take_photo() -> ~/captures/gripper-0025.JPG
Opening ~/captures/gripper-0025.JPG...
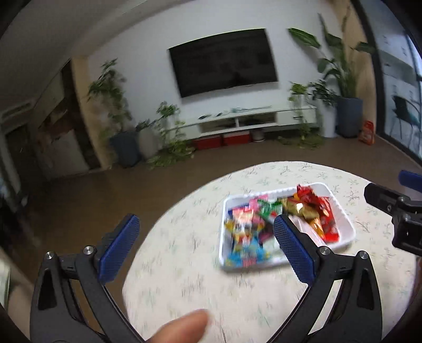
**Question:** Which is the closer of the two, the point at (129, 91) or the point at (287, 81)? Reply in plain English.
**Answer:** From the camera's viewpoint, the closer of the point at (129, 91) and the point at (287, 81) is the point at (287, 81).

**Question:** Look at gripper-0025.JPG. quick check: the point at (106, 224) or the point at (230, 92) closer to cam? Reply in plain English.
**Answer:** In the comparison between the point at (106, 224) and the point at (230, 92), the closer to the camera is the point at (106, 224).

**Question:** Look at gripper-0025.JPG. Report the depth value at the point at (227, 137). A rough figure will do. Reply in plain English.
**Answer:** Along the camera's viewing axis, the point at (227, 137) is 7 ft out.

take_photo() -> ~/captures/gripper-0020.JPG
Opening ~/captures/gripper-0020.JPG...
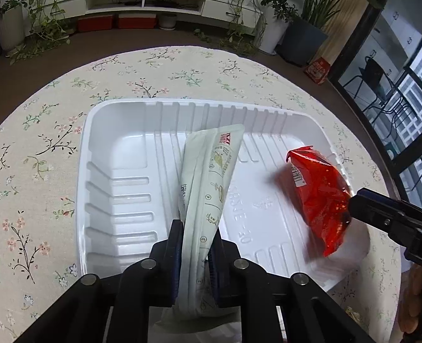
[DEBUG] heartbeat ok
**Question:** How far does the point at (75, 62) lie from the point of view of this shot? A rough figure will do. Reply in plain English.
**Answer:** From the look of it, the point at (75, 62) is 3 ft from the camera.

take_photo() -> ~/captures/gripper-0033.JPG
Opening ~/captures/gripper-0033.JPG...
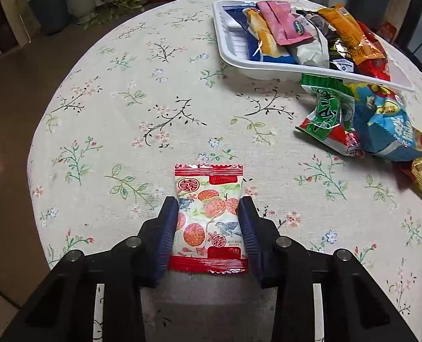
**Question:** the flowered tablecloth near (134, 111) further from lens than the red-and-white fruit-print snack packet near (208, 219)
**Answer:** Yes.

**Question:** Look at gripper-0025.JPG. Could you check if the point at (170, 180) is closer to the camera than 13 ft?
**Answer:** Yes.

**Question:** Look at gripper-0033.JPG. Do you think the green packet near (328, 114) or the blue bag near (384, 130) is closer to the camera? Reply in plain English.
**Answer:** The green packet near (328, 114) and the blue bag near (384, 130) differ in depth, and the closer of them is the blue bag.

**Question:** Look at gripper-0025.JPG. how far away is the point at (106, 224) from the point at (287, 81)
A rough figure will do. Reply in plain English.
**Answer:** Taking depth into account, the point at (287, 81) and the point at (106, 224) are 9 ft apart.

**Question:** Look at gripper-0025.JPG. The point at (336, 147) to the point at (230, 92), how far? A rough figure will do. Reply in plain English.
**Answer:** The Euclidean distance from the point at (336, 147) to the point at (230, 92) measures 5 ft.

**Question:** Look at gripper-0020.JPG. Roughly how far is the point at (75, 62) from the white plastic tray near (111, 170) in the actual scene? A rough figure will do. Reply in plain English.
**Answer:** The real-world distance between the point at (75, 62) and the white plastic tray near (111, 170) is approximately 4 ft.

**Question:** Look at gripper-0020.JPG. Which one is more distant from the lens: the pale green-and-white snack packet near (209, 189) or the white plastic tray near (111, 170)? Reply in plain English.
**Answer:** Between the pale green-and-white snack packet near (209, 189) and the white plastic tray near (111, 170), the more distant from the lens is the white plastic tray.

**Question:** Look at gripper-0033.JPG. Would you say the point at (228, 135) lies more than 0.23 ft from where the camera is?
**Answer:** Yes.

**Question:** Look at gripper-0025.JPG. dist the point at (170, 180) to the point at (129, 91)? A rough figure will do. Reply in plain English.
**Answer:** distance from the point at (170, 180) to the point at (129, 91) is roughly 5 ft

